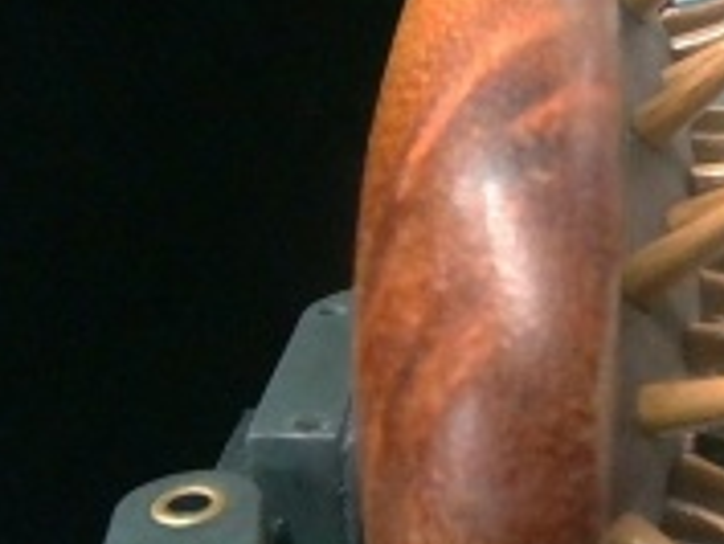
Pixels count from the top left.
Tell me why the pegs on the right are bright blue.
They aren't blue; they're tan.
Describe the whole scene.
A glossy reddish-brown, wood-like object with tan pegs sticking out of its right side fills much of the view. Dark grey gripper parts are at the lower left, and the background on the left is black.
Of the point at (75,26) and the point at (427,222), which has the smaller depth? Answer in a sentence.
When the point at (75,26) and the point at (427,222) are compared by distance to the camera, the closer is the point at (427,222).
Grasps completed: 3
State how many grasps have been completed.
3 grasps
Which is at a greater distance from the camera, the brush located at (484,333) or the point at (308,51)? Answer in a sentence.
For the brush located at (484,333) versus the point at (308,51), the deeper object is the point at (308,51).
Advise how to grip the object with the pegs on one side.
Hold it gently by its smooth outer surface and keep clear of the pegs so they aren't bent.
What's the depth of the point at (34,169) in this frame? Answer in a sentence.
The point at (34,169) lies at roughly 118.8 cm from the camera.
